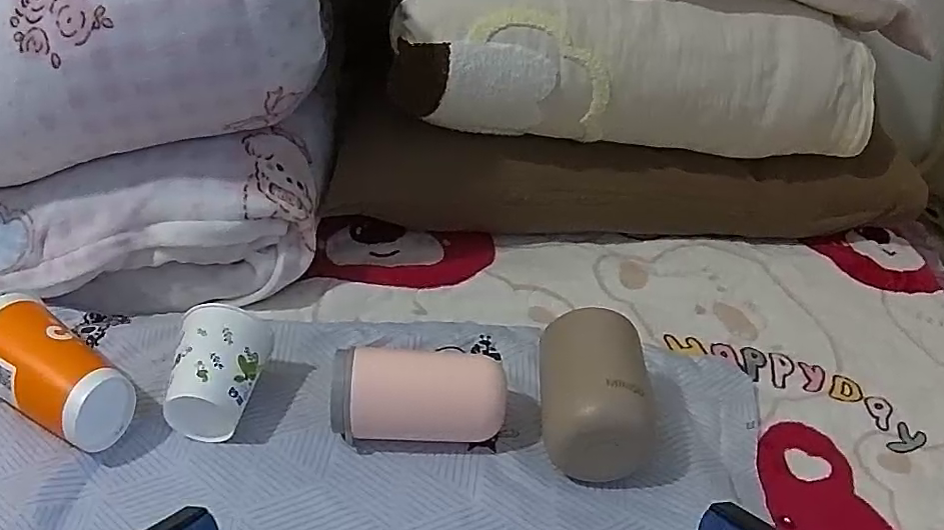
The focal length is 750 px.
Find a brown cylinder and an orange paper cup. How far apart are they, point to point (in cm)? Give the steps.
Brown cylinder: at (596, 397), depth ≈ 46.2 cm
Orange paper cup: at (17, 347), depth ≈ 46.5 cm
Difference in the image plane ≈ 40.0 cm
Depth difference = 46.5 − 46.2 = 0.3 cm
Distance = √(difference in the image plane² + depth difference²) = √(40.0² + 0.3²) = 40.0 cm
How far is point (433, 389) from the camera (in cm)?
48.2
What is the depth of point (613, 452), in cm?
46.9
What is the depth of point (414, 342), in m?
0.590
